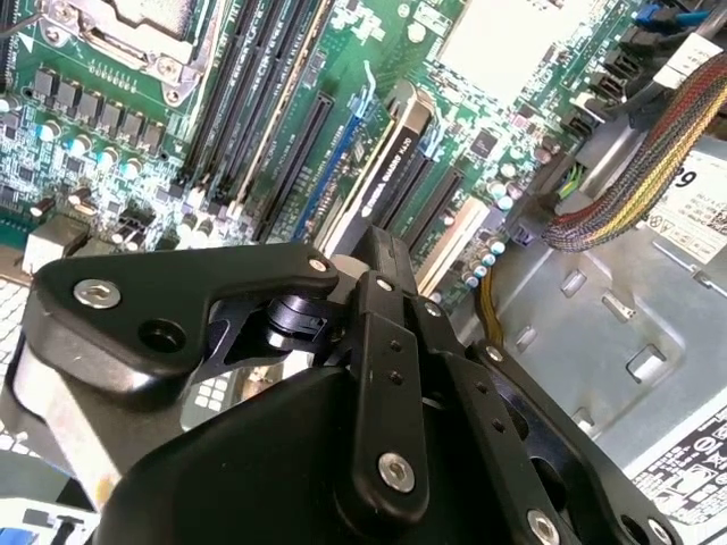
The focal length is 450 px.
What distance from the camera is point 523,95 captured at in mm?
233

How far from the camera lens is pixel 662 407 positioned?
6.35 inches

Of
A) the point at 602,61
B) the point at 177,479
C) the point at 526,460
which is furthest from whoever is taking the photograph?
the point at 602,61

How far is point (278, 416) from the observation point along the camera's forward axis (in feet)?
0.236

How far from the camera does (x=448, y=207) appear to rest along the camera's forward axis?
26.2 centimetres

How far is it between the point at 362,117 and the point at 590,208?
0.384 feet

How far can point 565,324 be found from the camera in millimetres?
218

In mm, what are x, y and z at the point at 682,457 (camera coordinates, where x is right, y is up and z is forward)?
(115, -67, 160)

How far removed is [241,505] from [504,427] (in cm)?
5.0

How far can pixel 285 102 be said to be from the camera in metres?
0.227

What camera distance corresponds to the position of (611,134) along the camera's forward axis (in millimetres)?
232

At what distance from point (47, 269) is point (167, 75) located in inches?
7.05

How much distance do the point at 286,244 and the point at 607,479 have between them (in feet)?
0.293

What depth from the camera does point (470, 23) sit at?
0.212m

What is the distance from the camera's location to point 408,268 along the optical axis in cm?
14.7

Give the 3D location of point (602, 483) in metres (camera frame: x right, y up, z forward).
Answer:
(0.046, -0.041, 0.086)

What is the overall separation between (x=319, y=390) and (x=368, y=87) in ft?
0.607

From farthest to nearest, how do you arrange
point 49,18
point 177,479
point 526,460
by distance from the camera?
point 49,18
point 526,460
point 177,479

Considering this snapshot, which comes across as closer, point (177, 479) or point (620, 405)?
point (177, 479)

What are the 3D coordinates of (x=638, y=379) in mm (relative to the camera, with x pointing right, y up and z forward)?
(107, -42, 173)

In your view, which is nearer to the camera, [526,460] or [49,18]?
[526,460]

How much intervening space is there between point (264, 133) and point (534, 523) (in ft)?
0.705

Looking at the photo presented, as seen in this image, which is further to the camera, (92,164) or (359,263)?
(92,164)
